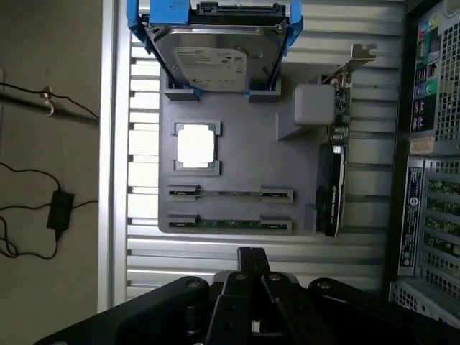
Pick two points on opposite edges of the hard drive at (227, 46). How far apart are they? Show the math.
Actual size ~ 10.8 cm
Edge pixels: (146, 45), (286, 48)
Size in pixels = sqrt((286 - 146)**2 + (48 - 45)**2) = 140 px
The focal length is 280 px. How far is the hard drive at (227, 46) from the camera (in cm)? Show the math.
Depth = focal length * actual size / size in pixels = 280 * 10.8 / 140 = 21.6 cm
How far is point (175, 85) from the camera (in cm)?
31.2
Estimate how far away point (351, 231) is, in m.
0.35
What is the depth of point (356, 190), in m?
0.35
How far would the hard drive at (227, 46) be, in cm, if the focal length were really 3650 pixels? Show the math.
Depth = focal length * actual size / size in pixels = 3650 * 10.8 / 140 = 281.6 cm
